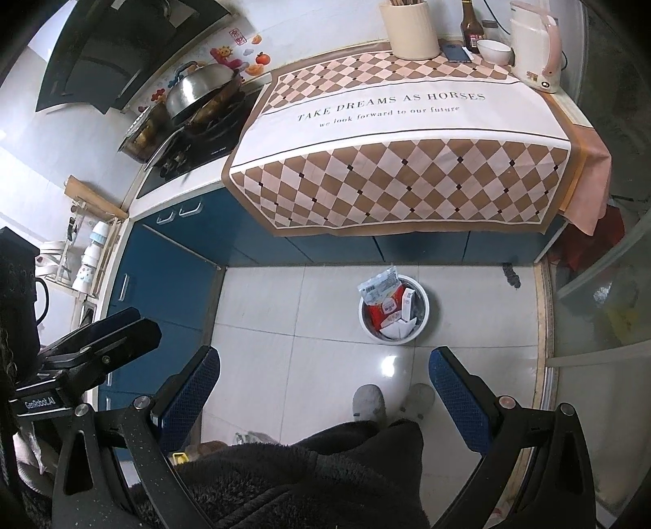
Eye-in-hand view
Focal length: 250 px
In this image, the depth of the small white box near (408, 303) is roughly 893 millimeters.
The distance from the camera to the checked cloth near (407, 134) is 423 millimeters.
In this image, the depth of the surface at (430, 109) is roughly 425 millimeters.
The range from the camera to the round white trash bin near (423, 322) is 795 millimeters.
